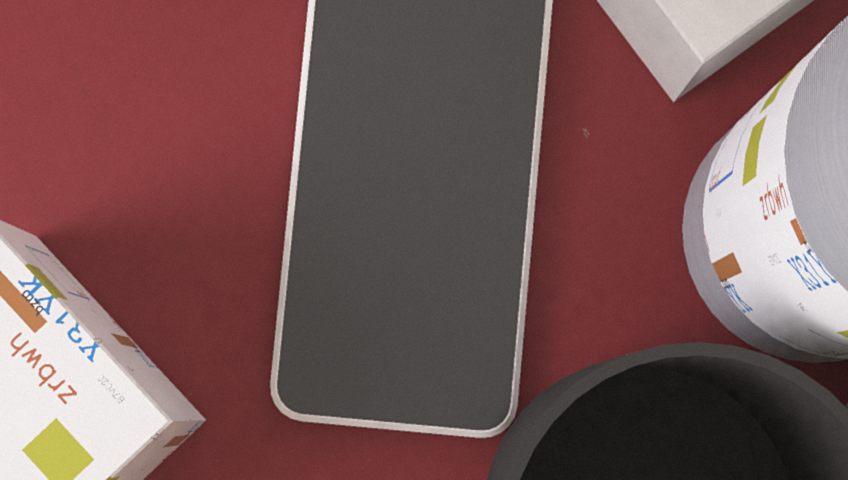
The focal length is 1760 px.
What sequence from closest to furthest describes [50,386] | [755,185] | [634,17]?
[755,185] → [50,386] → [634,17]

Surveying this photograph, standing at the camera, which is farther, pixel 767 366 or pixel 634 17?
pixel 634 17

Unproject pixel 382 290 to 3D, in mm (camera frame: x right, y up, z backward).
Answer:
(-12, -14, -502)

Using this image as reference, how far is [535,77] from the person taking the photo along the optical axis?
508mm

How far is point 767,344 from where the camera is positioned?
0.49 m

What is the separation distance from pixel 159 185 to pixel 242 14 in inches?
2.20

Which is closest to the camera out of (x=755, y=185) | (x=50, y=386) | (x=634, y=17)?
(x=755, y=185)

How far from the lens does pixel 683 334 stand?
50.8cm

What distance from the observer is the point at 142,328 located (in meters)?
0.51

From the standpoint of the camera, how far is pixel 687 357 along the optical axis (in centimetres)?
41.1

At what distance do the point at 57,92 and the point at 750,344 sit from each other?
0.21 meters

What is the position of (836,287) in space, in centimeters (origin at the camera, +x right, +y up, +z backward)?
(8.5, -1.0, -36.3)

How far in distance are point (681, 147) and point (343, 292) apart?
10.7 centimetres

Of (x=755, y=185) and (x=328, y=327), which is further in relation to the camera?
(x=328, y=327)

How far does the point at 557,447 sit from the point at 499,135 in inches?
3.57

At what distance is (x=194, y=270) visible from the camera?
0.51 metres

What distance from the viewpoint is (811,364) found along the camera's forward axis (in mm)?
507

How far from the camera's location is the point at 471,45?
20.03 inches

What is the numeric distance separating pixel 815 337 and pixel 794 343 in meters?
0.03

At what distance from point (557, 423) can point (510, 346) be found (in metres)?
0.03

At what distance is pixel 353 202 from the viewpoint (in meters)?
0.51

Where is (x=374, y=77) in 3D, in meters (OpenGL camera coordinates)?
(-0.014, 0.047, -0.508)

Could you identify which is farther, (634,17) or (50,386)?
(634,17)
